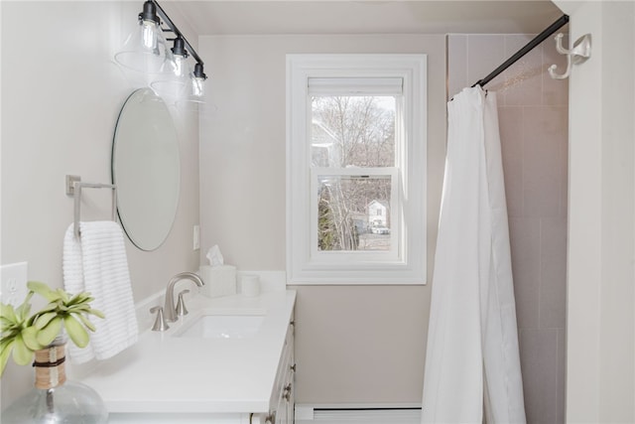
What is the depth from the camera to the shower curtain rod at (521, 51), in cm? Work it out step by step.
Opposite edges: (478, 85), (568, 16)
Physical size across the view ~ 42.0 cm
Size in pixels = sqrt((568 - 478)**2 + (85 - 16)**2) = 113 px
Focal length ~ 370 px
Depth = focal length * physical size / size in pixels = 370 * 42.0 / 113 = 137.5 cm
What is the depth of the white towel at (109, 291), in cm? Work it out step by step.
Opposite edges: (93, 221), (105, 359)
Physical size across the view ~ 36.6 cm
Size in pixels = sqrt((105 - 93)**2 + (359 - 221)**2) = 139 px
Depth = focal length * physical size / size in pixels = 370 * 36.6 / 139 = 97.4 cm
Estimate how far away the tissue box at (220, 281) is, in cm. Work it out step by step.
Opposite edges: (199, 274), (236, 274)
Physical size across the view ~ 19.8 cm
Size in pixels = 236 - 199 = 37 px
Depth = focal length * physical size / size in pixels = 370 * 19.8 / 37 = 198.0 cm
